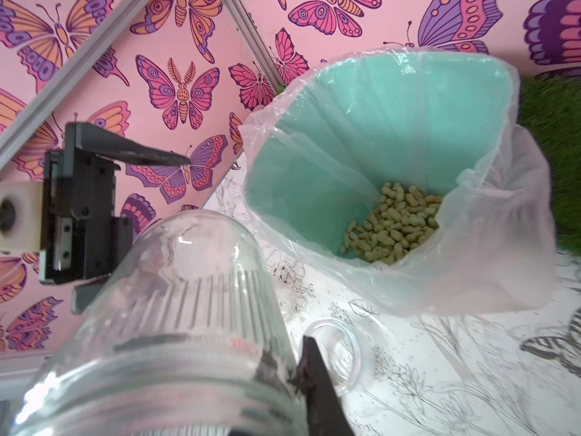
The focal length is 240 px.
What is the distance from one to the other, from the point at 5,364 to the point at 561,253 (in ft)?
2.629

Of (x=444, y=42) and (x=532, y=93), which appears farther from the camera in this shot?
(x=444, y=42)

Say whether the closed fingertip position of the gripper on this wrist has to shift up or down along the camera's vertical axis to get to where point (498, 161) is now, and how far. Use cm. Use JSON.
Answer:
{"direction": "up", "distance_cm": 8.4}

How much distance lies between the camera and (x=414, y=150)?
335mm

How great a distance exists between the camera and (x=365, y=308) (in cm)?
40.9

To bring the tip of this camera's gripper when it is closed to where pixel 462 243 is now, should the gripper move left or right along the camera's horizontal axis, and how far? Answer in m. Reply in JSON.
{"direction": "right", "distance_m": 0.104}

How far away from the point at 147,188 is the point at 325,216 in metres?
0.547

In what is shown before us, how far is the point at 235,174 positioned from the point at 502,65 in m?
0.637

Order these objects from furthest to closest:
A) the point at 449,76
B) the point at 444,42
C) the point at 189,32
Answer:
the point at 189,32
the point at 444,42
the point at 449,76

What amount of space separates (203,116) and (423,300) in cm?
74.0

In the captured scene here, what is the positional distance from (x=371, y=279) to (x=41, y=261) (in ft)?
0.816

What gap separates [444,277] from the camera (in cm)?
15.2

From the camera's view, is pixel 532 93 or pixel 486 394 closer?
pixel 486 394

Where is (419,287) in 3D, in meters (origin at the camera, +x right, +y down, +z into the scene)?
(0.081, 0.041, 0.156)

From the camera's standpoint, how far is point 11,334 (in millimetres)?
606

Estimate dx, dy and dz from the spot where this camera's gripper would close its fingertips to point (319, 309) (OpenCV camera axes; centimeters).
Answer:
(5.2, 10.4, 34.9)

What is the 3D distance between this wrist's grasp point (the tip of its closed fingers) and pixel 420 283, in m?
0.101

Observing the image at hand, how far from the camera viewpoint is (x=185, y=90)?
0.665 m

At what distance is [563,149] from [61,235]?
58.3 cm

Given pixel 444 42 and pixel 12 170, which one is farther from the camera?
pixel 12 170

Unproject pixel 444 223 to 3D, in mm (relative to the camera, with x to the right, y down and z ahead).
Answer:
(98, 3, 156)

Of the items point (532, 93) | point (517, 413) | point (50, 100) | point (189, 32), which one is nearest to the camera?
point (517, 413)

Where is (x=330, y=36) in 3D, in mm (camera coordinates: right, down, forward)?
(95, -403, 577)

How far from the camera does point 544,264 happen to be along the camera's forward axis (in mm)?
161

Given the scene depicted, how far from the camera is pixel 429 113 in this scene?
0.902ft

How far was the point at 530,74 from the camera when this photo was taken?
393 mm

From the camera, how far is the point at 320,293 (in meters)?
0.457
